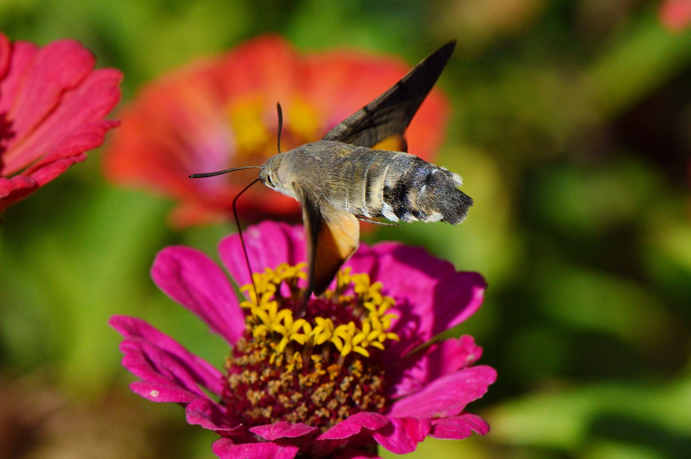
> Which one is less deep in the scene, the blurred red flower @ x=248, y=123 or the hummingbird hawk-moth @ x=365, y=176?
The hummingbird hawk-moth.
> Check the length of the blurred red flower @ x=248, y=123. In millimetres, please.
~72 millimetres.
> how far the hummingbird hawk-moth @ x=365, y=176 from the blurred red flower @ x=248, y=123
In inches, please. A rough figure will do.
~3 inches.
